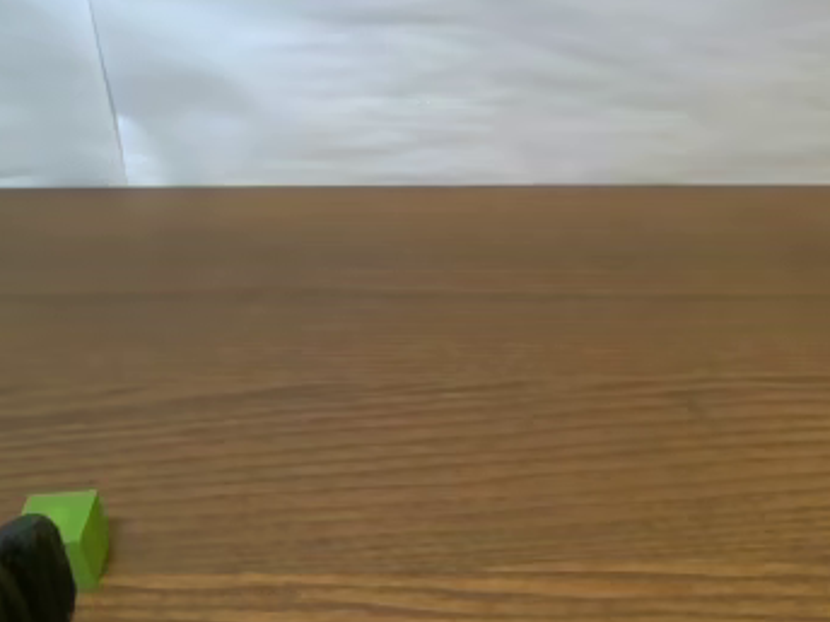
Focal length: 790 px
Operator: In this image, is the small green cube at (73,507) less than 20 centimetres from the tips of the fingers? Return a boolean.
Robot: False
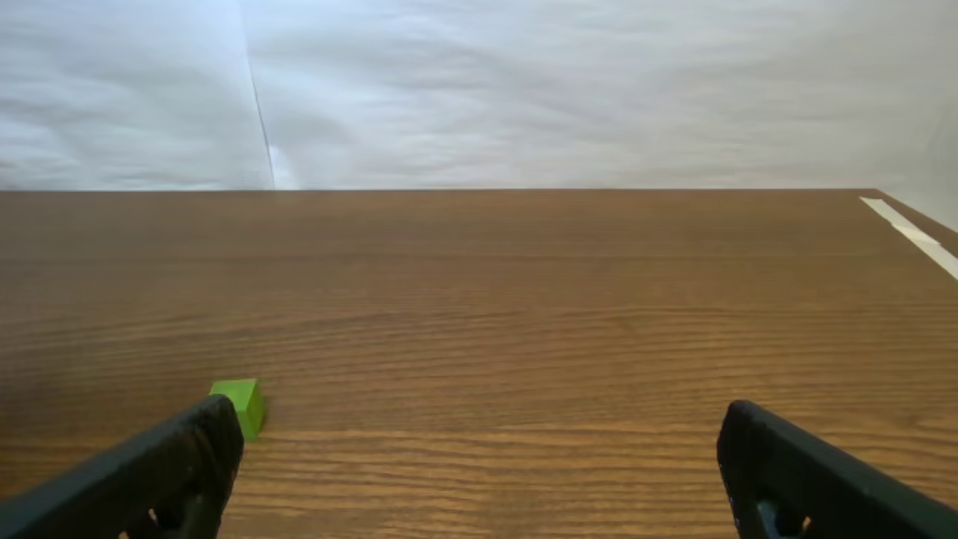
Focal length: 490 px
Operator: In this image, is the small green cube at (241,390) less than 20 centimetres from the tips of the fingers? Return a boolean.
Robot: False
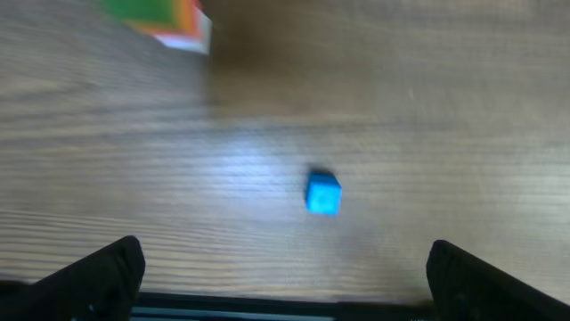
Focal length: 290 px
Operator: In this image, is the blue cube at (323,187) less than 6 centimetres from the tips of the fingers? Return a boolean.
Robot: False
